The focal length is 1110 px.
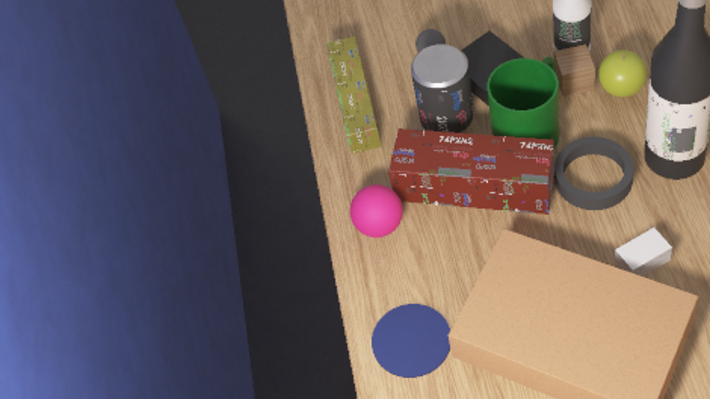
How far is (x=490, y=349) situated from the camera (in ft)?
4.075

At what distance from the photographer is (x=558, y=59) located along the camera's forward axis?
4.847ft

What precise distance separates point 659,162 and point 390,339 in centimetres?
40.1

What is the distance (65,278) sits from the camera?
4.066 feet

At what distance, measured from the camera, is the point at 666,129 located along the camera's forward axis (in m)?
1.319

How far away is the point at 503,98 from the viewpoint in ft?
4.790

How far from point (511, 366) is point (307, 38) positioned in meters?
0.624

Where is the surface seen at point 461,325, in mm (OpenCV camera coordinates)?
(121, 142, 1265)

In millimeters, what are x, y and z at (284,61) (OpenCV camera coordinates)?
(-181, -356, 2855)

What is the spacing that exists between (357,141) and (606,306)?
0.411 metres

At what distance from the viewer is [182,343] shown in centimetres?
175.5

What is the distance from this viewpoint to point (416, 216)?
1.425 meters

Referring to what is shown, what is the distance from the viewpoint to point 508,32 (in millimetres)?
1577

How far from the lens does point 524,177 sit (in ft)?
4.428

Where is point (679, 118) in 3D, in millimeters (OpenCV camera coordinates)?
(379, -95, 1295)
